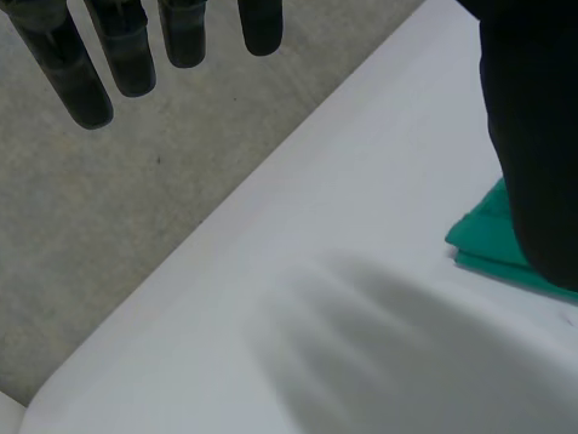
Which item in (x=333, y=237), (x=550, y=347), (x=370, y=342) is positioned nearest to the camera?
(x=550, y=347)

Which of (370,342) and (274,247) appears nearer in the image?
(370,342)

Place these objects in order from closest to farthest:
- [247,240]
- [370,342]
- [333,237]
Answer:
[370,342] → [333,237] → [247,240]

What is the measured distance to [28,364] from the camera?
0.610 metres

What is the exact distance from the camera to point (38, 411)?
21.73 inches

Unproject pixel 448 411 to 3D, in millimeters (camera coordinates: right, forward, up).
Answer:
(65, 190, -79)

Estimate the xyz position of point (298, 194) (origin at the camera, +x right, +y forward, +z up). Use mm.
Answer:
(9, 471, 22)

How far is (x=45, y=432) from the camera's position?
48.6 cm

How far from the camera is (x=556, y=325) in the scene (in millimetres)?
186

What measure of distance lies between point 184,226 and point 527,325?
0.511 metres

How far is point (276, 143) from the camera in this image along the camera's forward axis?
0.667 m

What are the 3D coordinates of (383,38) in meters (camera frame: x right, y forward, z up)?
(0.135, 0.693, 0.257)

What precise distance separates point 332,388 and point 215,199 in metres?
0.441

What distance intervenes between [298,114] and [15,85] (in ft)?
1.165

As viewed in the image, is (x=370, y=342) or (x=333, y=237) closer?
(x=370, y=342)

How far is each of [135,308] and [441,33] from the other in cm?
47.9

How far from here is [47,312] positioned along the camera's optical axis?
607 mm

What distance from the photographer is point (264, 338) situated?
323 millimetres

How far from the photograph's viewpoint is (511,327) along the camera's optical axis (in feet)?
0.652

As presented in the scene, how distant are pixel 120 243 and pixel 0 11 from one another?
0.984 feet

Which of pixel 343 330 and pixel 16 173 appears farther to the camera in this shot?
pixel 16 173

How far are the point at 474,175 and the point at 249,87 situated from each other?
41.3 centimetres

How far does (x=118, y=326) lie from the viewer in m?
0.571
